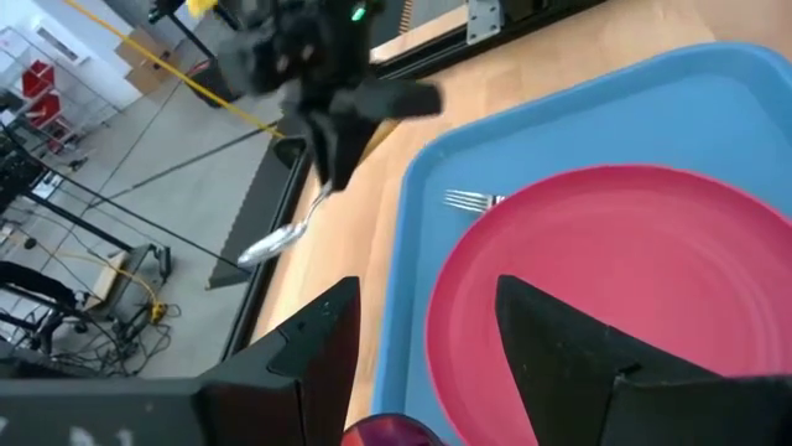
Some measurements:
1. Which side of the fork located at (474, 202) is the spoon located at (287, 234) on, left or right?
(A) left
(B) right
(A)
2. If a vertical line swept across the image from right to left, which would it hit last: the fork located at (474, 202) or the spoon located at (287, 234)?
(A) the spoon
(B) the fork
(A)
